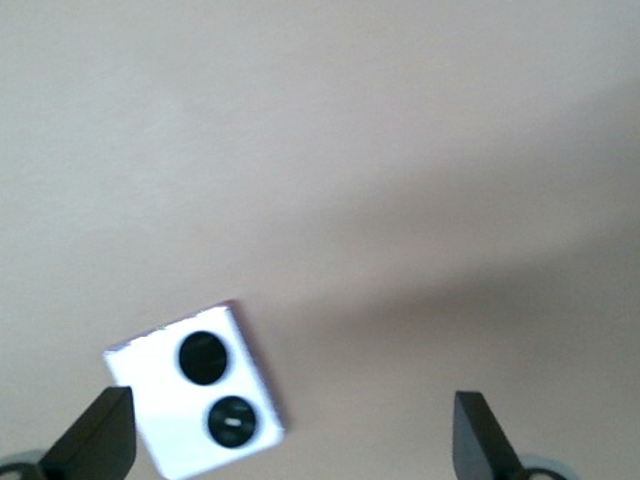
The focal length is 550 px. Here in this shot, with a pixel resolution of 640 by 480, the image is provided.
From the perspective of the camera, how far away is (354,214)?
30.4 cm

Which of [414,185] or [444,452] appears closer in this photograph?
[414,185]

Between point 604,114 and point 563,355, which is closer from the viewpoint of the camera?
point 604,114

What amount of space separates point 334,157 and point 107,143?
0.127m

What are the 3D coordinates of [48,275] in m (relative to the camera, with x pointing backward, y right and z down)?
(-0.317, -0.156, 0.020)

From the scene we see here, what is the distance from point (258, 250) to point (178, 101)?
0.308 feet

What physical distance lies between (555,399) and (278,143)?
217 mm

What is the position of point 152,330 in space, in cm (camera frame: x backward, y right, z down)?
(-32.1, -9.7, 5.2)

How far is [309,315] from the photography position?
0.315 meters

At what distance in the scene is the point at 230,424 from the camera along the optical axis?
0.314m

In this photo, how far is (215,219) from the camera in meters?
0.308

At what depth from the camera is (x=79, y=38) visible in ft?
0.967

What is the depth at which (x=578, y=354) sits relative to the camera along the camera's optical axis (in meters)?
0.312

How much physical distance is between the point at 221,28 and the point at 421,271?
17.4 cm

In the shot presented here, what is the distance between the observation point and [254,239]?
30.9 centimetres

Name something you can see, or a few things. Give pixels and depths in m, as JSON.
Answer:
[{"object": "lavender phone", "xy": [200, 409], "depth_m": 0.314}]

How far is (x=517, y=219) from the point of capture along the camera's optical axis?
30.1 cm
